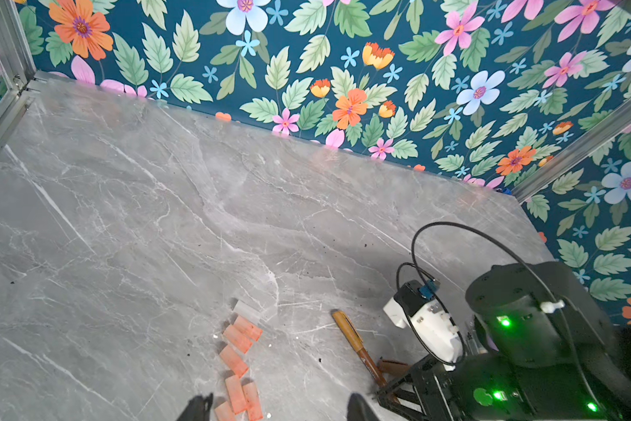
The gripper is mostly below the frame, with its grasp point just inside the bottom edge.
Whether the brown pen at <356, 347> is to the gripper's right. Answer in JSON.
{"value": true}
What is the depth gap between the gripper fingertips and the brown pen at <356, 347>, along the approach direction only in cm? Answer in JSON.
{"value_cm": 23.1}
